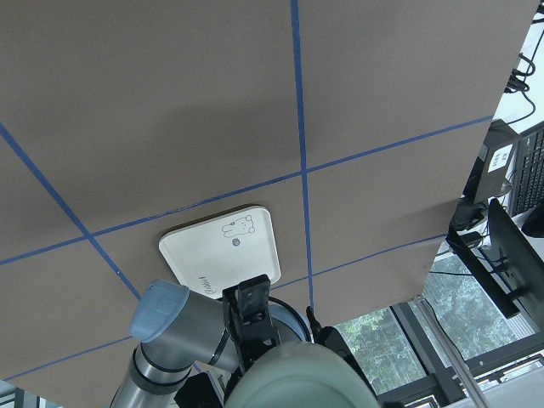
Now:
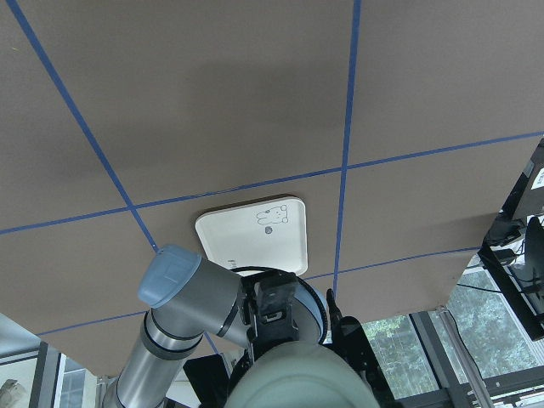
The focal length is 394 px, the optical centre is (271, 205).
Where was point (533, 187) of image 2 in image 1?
[489, 170]
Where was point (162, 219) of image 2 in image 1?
[123, 244]
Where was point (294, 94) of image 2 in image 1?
[243, 104]
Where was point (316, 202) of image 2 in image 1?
[281, 208]
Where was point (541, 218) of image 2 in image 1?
[500, 198]
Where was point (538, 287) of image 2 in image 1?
[506, 266]
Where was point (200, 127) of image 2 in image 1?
[150, 147]
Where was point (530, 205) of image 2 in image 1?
[489, 187]
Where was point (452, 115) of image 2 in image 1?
[402, 108]
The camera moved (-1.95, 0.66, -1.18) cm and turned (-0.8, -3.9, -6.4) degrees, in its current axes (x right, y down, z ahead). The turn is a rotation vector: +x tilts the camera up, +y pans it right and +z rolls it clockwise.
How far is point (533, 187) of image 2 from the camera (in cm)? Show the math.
In image 1: (489, 170)
Lens distortion: small
Corrected for the turn = (489, 170) rotated by (0.8, 3.9, 6.4) degrees = (529, 190)
Disparity in x = 529 - 533 = -4 px, too small to triangulate
Estimated depth ~ 95.7 cm
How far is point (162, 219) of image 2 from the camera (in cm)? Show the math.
In image 1: (123, 244)
Lens distortion: small
Corrected for the turn = (123, 244) rotated by (0.8, 3.9, 6.4) degrees = (150, 223)
Disparity in x = 150 - 162 = -12 px
Pixels from centre = 150 - 271 = -121 px
Depth = (focal length * move right - pixels from centre * move ahead) / disparity = (394 * (-1.95) - (-121) * (-1.18)) / (-12) = (-768.3 - 142.78) / (-12) = -911.08 / (-12) = 75.9 cm
